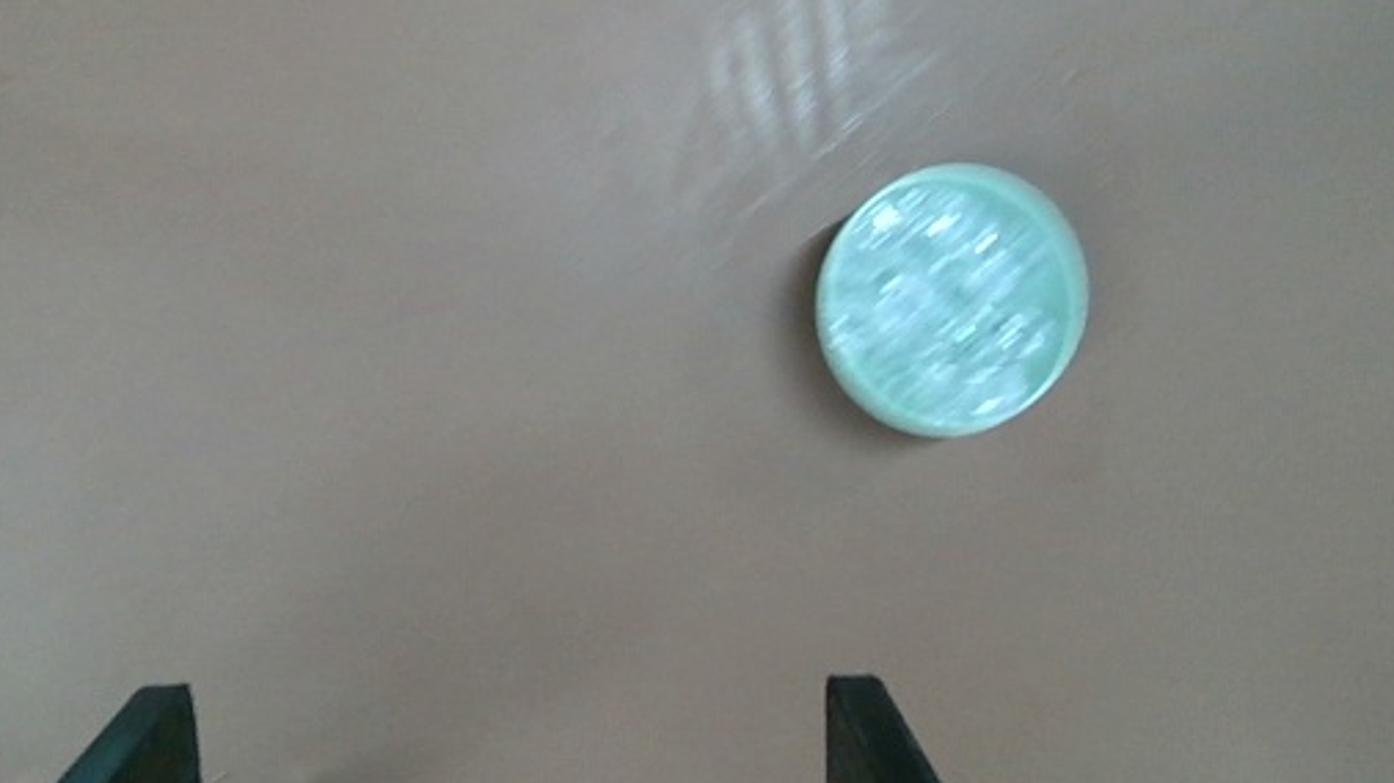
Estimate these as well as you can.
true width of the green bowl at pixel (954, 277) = 14 centimeters
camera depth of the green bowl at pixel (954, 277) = 56 centimeters
